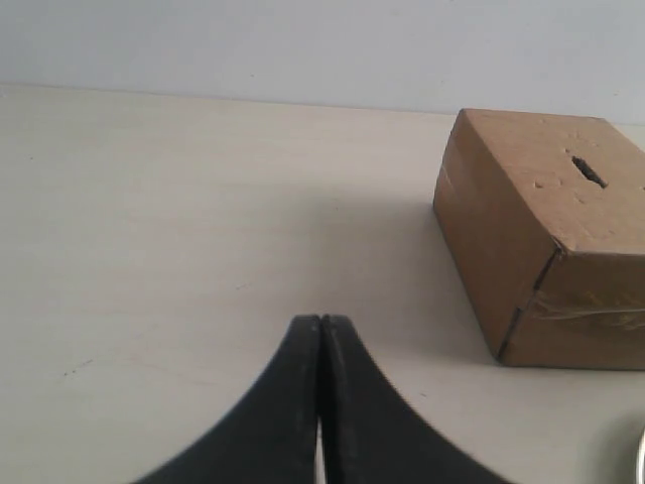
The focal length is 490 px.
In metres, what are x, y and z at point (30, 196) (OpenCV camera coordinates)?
(-0.252, -0.020, 0.435)

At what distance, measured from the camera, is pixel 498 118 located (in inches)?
16.28

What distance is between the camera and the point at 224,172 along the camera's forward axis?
0.50m

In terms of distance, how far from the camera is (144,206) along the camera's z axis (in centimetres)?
43.9

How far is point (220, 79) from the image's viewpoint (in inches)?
24.69

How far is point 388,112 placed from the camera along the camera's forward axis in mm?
662

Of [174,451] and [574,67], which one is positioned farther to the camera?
[574,67]

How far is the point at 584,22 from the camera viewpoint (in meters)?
0.61

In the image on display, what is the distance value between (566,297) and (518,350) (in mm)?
52

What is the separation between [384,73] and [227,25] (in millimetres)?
202

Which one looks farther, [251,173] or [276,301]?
[251,173]

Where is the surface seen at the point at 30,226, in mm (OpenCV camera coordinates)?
(-233, 5, 403)

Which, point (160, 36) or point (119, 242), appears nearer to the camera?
point (119, 242)

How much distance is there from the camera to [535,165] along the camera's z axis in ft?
1.15

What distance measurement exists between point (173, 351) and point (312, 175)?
248 millimetres

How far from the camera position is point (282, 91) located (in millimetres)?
644

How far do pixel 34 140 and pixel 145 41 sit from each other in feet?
0.57
